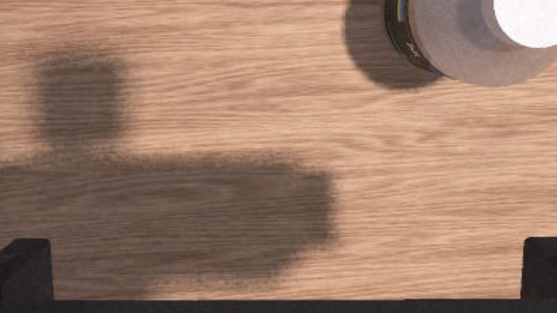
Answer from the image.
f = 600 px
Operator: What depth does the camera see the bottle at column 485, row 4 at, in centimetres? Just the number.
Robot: 19.4
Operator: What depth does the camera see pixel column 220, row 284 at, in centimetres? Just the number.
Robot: 35.5
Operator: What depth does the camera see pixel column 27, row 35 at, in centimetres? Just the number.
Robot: 32.8
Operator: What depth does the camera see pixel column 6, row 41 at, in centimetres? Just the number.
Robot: 32.9
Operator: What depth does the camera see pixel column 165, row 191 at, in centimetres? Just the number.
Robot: 34.4
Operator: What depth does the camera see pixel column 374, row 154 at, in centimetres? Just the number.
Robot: 33.6
